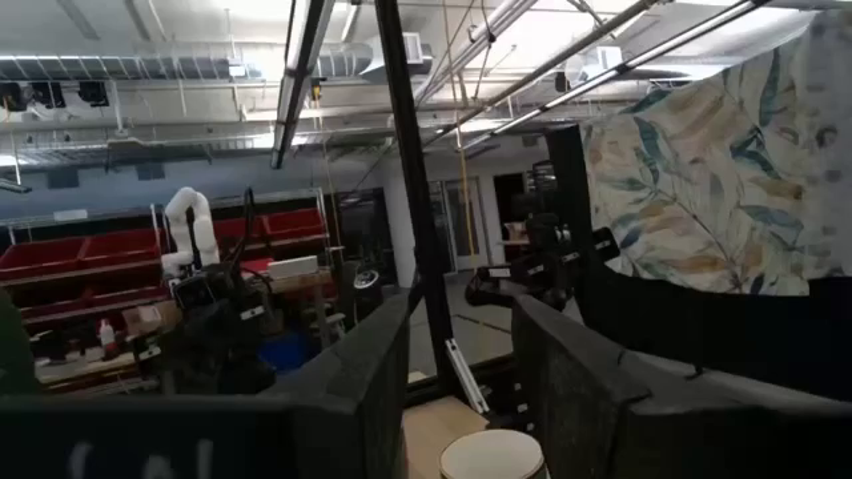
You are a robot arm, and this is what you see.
> What side-to-side motion aligns the claw with the white mug at 493,457?
Right by 4.6cm
> How far is the white mug at 493,457 in front of your fingers, counting only the direction they point?
19.8cm
